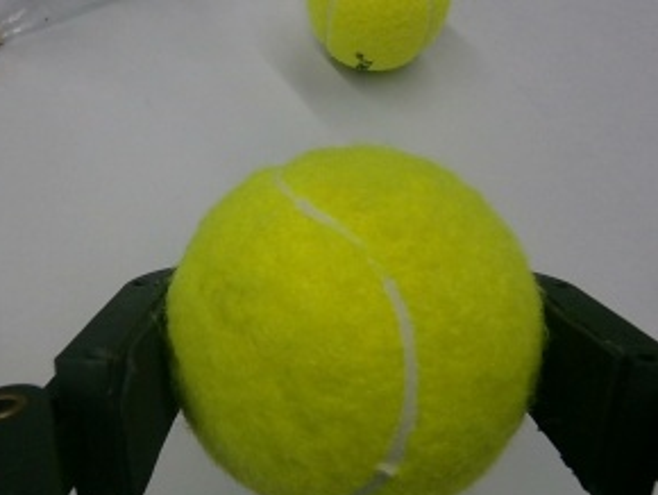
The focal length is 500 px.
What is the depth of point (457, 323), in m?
0.068
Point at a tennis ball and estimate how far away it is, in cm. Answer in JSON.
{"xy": [355, 323], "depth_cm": 6.7}
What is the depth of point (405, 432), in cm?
6.7
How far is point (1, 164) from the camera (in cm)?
22.6
